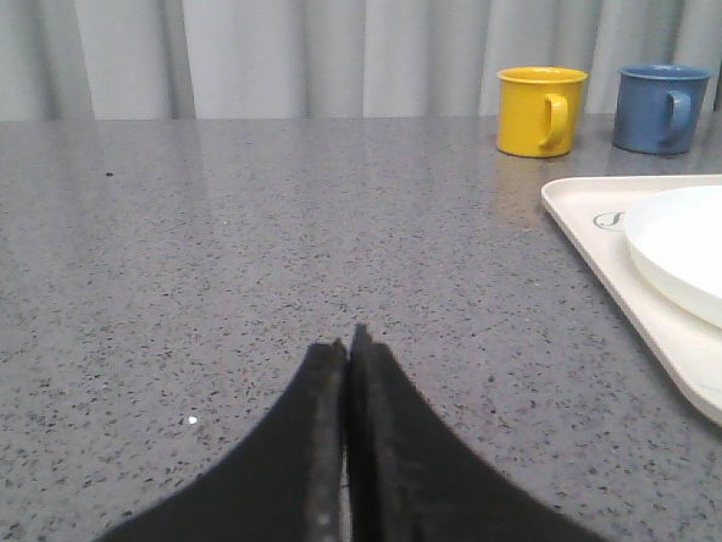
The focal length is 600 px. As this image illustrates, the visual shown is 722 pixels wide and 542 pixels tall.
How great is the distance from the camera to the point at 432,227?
0.403 metres

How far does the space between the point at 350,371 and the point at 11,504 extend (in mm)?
148

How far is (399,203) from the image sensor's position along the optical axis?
17.52 inches

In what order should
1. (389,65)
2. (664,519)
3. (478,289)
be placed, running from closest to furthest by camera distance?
1. (664,519)
2. (478,289)
3. (389,65)

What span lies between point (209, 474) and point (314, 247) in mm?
307

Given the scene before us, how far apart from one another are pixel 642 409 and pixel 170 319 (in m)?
0.216

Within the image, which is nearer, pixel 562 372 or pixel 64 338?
pixel 562 372

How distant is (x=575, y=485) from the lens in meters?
0.203

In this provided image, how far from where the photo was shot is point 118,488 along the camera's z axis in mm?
202

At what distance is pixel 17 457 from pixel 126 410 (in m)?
0.039

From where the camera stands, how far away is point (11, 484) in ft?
0.673

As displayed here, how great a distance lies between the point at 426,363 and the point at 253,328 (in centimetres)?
8.6

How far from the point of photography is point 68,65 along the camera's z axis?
0.688 m

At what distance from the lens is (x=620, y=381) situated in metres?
0.252

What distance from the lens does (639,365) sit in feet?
0.861

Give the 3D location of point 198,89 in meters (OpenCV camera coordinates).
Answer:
(-0.192, -0.213, 0.697)

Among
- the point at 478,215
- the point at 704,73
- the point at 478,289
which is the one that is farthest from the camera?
the point at 704,73

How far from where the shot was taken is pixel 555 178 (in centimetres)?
49.4

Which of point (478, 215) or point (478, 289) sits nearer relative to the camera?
point (478, 289)

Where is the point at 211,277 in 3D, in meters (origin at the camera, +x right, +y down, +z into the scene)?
(-0.085, 0.004, 0.341)

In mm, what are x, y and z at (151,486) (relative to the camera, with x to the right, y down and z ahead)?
(-70, 72, 203)

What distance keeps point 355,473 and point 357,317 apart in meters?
0.201

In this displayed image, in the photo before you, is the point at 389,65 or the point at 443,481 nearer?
the point at 443,481
